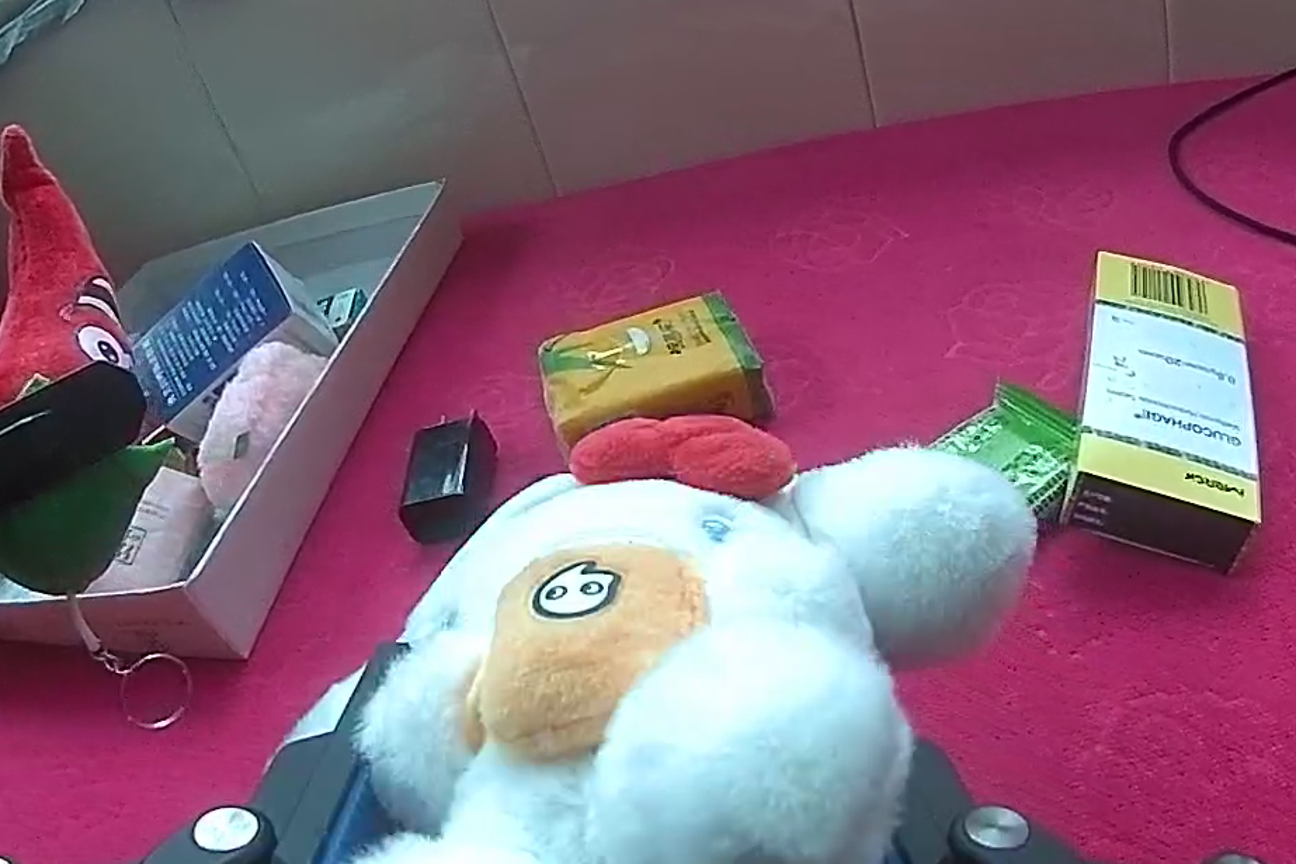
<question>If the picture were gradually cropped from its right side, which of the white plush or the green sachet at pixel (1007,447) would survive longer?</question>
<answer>the white plush</answer>
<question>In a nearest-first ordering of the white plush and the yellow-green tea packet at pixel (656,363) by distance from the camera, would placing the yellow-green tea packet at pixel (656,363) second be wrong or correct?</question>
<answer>correct</answer>
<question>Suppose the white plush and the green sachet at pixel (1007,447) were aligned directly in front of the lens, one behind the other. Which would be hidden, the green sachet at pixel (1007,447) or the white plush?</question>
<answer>the green sachet</answer>
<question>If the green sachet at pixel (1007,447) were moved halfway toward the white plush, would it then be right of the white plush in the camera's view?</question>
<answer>yes</answer>
